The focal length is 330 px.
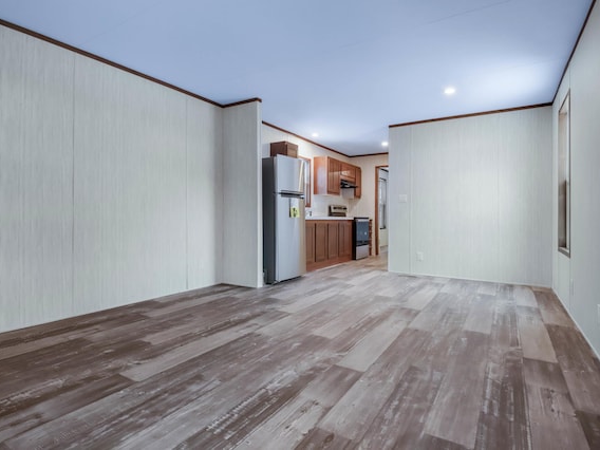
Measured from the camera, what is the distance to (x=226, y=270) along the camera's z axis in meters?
4.68

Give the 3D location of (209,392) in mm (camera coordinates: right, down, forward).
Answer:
(-473, 883, 1766)

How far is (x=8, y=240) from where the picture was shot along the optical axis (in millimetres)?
2736

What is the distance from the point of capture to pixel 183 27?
2756 mm

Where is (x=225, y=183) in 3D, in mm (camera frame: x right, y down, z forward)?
(-1036, -583, 4681)

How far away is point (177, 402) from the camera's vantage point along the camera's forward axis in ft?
5.46

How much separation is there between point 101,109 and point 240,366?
2865 millimetres

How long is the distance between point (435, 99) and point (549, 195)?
1997mm

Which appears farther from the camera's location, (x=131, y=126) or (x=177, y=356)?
(x=131, y=126)

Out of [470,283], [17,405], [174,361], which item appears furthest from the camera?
[470,283]

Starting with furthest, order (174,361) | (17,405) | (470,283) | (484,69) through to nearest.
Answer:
(470,283) → (484,69) → (174,361) → (17,405)

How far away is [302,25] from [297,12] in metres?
0.18

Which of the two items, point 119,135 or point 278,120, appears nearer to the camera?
point 119,135

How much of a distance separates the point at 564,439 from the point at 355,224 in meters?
5.87

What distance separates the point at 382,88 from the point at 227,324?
10.3ft

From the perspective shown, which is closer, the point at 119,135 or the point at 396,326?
the point at 396,326

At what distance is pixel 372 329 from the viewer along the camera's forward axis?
2.71 m

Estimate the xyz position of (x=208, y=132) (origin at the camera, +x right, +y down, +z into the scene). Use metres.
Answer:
(-1.22, -1.24, 4.51)

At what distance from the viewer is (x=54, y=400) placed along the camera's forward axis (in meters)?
1.71

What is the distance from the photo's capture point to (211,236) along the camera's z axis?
455 centimetres

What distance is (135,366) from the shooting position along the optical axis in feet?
6.88

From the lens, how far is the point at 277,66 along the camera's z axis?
3.43m

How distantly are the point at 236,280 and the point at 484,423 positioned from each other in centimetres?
356
